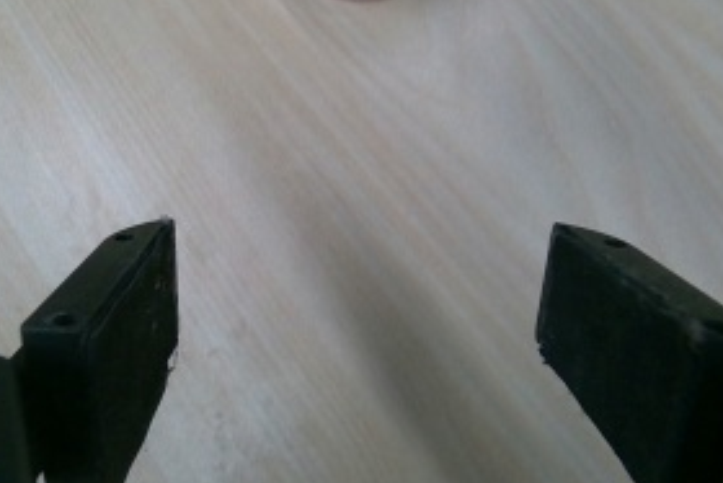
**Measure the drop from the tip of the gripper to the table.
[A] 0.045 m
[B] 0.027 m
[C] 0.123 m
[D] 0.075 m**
A

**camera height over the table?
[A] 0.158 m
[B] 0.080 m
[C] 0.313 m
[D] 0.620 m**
A

